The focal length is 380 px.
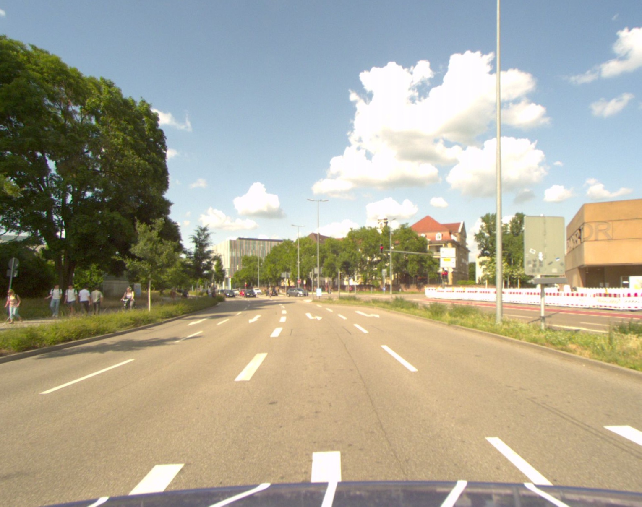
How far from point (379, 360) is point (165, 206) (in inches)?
1057

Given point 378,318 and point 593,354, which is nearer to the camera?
point 593,354

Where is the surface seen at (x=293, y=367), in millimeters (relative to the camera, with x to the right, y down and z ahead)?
(-591, 2435, 7913)

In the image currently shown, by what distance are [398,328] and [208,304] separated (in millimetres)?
20230

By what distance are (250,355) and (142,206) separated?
2418cm

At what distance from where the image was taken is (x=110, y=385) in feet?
22.9

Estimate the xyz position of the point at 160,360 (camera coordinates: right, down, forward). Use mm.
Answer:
(-4048, 2711, 9530)

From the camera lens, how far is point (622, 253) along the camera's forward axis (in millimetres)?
27442

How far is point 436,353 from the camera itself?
8.71 metres

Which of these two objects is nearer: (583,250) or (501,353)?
(501,353)

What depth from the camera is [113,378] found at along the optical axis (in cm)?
763

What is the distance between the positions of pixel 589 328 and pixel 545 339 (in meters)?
5.77

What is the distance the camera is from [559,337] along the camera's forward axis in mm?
9939

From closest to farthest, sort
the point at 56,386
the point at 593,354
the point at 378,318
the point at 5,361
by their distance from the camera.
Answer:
the point at 56,386, the point at 593,354, the point at 5,361, the point at 378,318

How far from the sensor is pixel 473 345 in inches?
379

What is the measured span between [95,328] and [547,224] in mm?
14864

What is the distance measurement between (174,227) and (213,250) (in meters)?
4.53

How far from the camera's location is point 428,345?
32.0 feet

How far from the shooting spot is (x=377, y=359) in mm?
8221

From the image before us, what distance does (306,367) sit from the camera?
7910 mm

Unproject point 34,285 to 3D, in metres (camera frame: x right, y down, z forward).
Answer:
(-25.96, 3.03, 35.33)

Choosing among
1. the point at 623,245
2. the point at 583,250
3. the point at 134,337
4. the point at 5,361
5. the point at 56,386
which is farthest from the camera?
the point at 583,250

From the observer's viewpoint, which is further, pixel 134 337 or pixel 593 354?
pixel 134 337
